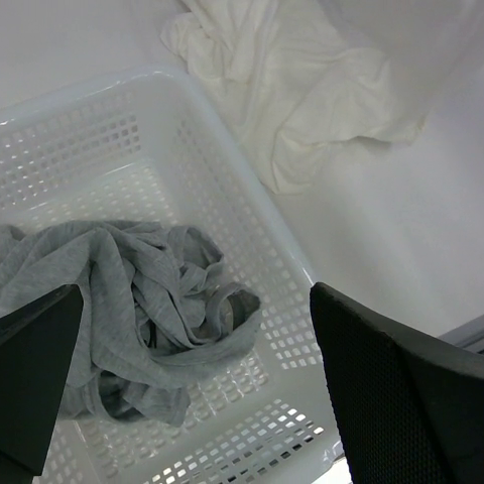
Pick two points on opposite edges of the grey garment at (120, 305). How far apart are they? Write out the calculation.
Real size ≈ 18.0 cm
Edge pixels: (113, 419), (126, 221)
Size in the image = sqrt((126 - 113)^2 + (419 - 221)^2) = 198 px
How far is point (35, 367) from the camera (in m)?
0.109
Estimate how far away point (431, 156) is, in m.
0.485
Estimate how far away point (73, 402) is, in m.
0.296
